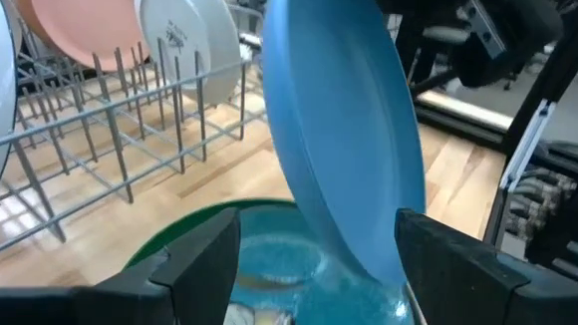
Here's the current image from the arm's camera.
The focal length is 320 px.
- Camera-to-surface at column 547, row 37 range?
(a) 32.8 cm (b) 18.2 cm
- b
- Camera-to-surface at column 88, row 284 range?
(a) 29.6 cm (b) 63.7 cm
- a
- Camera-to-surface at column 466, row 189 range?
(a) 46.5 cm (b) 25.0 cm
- a
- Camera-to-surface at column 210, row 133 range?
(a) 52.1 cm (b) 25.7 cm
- a
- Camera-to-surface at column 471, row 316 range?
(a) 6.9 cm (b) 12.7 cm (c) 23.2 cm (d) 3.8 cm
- a
